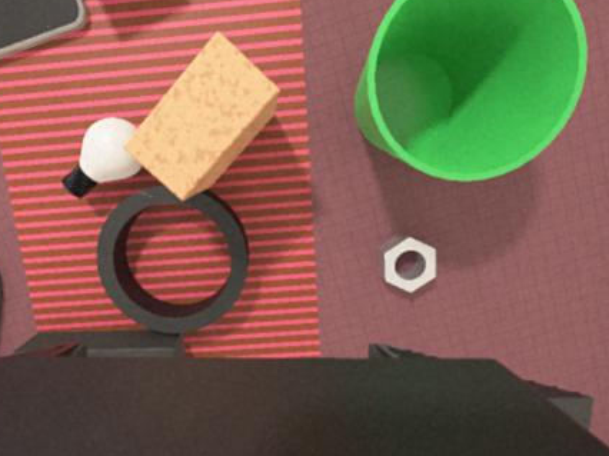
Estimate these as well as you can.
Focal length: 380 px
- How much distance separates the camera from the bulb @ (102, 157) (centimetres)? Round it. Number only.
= 21
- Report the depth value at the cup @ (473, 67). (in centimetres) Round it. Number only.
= 23
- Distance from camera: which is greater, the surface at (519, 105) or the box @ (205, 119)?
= surface at (519, 105)
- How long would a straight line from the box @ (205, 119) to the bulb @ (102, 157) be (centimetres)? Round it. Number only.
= 9
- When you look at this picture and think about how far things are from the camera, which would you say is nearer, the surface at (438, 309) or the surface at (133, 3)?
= surface at (133, 3)
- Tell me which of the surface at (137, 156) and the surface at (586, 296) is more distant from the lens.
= surface at (586, 296)
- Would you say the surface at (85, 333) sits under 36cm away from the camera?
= Yes.
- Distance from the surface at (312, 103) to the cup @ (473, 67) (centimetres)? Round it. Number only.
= 9
